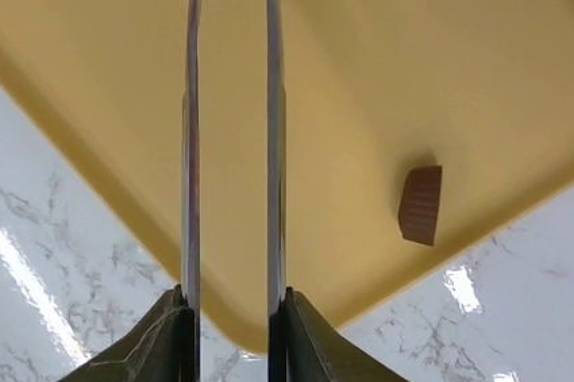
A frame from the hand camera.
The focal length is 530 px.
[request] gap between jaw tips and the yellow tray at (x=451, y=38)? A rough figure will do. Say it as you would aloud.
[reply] sixteen centimetres
